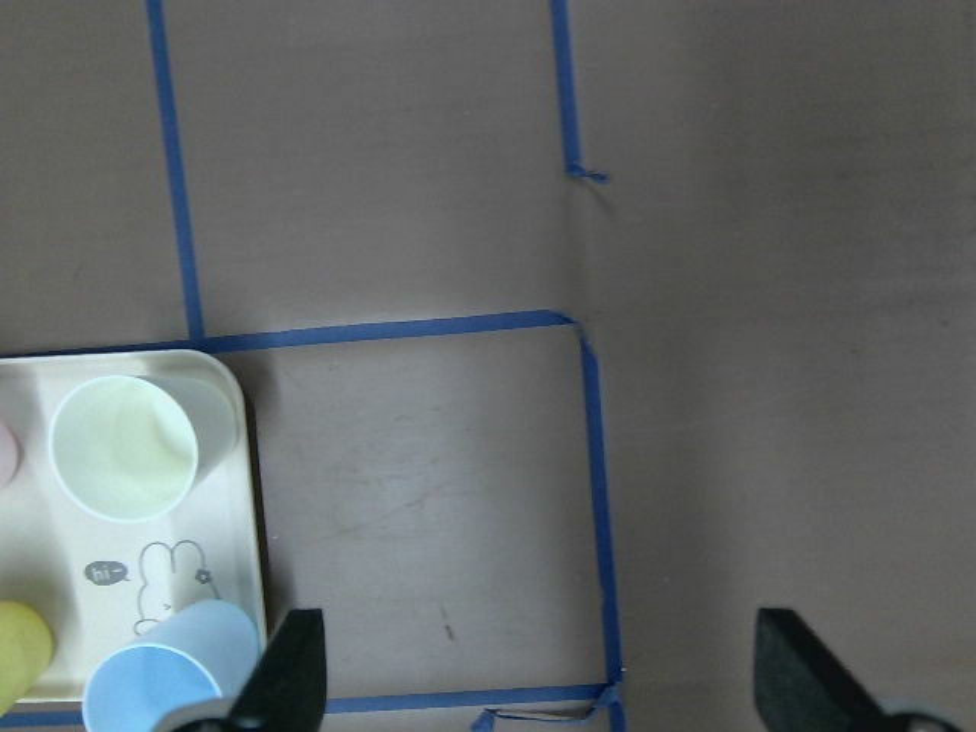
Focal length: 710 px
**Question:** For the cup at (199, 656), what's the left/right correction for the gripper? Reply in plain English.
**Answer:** The lateral move that lines the hand up with the cup at (199, 656) is 0.170 m to the left.

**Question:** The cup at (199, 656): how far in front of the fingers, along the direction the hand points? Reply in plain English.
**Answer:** The axial distance from the jaws to the cup at (199, 656) is 0.202 m.

